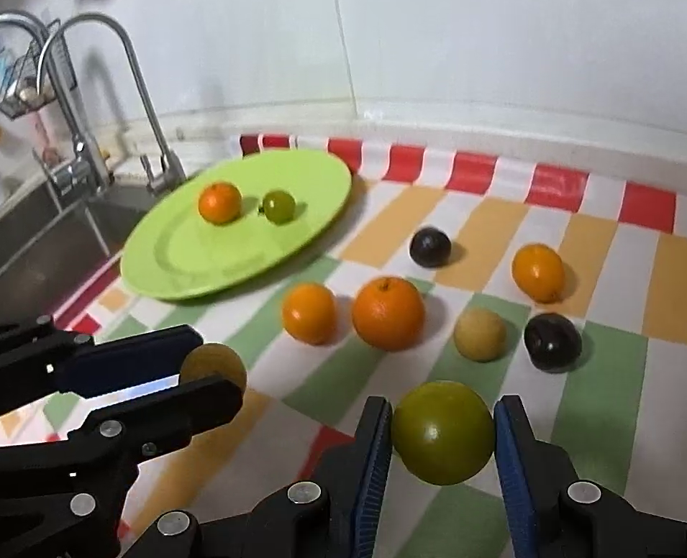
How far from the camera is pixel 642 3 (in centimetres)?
20.8

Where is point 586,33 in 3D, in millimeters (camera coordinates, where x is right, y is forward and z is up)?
(165, 249, 182)

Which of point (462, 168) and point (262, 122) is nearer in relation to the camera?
point (462, 168)

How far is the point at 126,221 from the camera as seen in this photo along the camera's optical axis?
0.530 meters

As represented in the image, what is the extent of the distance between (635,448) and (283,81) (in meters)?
0.452

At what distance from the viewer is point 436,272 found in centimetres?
28.1

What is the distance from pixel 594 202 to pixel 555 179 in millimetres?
37

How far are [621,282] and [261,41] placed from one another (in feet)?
1.361

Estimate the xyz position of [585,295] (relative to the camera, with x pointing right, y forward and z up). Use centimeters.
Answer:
(14.1, 23.3, -1.0)

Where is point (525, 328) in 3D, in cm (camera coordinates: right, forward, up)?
(9.1, 20.9, -2.5)

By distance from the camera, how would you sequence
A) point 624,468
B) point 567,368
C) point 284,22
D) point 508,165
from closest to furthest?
1. point 624,468
2. point 567,368
3. point 508,165
4. point 284,22

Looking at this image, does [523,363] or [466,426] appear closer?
[466,426]

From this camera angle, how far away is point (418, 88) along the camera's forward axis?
363mm

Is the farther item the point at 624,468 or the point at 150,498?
the point at 150,498

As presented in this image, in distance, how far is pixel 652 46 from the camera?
224 millimetres

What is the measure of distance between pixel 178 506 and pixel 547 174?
33.9cm

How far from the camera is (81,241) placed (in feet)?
1.770

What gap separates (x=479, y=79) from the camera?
325mm

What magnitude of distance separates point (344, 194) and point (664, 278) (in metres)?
0.242

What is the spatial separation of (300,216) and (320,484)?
11.73 inches

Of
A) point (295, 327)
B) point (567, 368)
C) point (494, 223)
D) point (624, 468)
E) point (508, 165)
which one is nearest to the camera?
point (624, 468)

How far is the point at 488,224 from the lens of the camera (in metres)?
0.308

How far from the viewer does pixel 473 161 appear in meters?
0.351
